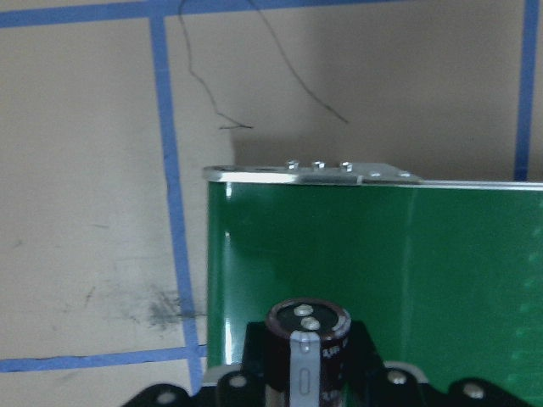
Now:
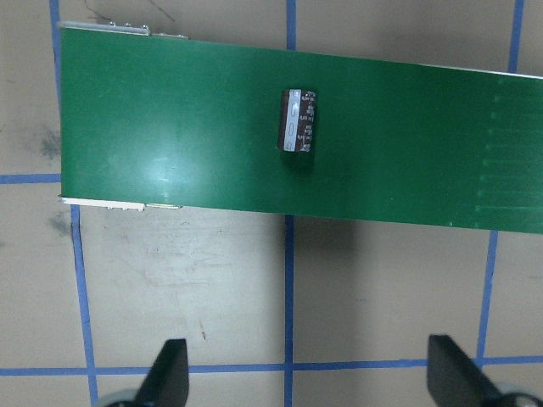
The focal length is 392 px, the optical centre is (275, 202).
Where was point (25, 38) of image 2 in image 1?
[122, 164]
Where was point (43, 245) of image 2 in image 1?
out of view
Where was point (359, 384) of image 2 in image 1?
out of view
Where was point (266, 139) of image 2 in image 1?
out of view
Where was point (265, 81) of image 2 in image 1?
out of view
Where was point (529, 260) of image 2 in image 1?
out of view
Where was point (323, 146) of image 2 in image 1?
out of view
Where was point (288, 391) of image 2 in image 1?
out of view
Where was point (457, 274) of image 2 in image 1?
out of view
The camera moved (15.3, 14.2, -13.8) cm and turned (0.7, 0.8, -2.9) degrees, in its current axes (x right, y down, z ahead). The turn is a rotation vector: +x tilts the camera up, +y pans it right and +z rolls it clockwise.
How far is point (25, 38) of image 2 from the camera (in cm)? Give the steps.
Match in image 1: (122, 164)
Lens distortion: small
Corrected for the turn = (122, 164) rotated by (-0.7, -0.8, 2.9) degrees = (118, 161)
Parallax in y = 161 - 38 = 123 px
Pixels from centre = 161 - 202 = -41 px
Depth = (focal length * move down - pixels from centre * move ahead) / parallax = (392 * 14.2 - (-41) * (-13.8)) / 123 = (5566.4 - 565.8) / 123 = 5000.6 / 123 = 40.7 cm
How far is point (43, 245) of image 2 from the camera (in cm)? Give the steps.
Match in image 1: out of view, so can't triangulate
Estimated depth ≈ 44.5 cm
